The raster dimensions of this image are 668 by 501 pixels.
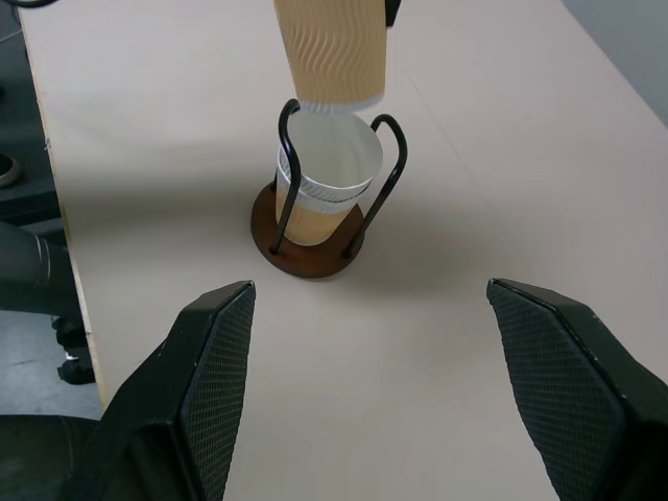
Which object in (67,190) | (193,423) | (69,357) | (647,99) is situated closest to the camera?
(193,423)

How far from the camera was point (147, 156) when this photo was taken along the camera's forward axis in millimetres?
374

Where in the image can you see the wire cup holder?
(312, 245)

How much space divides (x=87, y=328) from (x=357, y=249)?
0.721ft

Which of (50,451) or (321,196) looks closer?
(321,196)

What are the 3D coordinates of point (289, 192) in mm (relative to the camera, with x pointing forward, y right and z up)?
(269, -25, 38)

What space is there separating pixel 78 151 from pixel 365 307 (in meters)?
0.288

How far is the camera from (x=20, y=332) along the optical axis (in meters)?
0.951

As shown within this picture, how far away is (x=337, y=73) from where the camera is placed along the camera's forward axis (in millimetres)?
228

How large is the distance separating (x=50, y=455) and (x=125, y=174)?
30.7cm

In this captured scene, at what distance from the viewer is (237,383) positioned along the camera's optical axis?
0.086 meters

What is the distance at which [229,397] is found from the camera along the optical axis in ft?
0.260

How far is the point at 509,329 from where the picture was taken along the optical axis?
0.095 metres

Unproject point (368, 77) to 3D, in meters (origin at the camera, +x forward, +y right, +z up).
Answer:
(0.236, 0.023, 0.099)

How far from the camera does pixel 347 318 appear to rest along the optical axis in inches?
13.69

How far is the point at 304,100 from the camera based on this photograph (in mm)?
247

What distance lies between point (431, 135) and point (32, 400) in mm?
1002

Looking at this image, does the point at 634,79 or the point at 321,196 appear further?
the point at 634,79
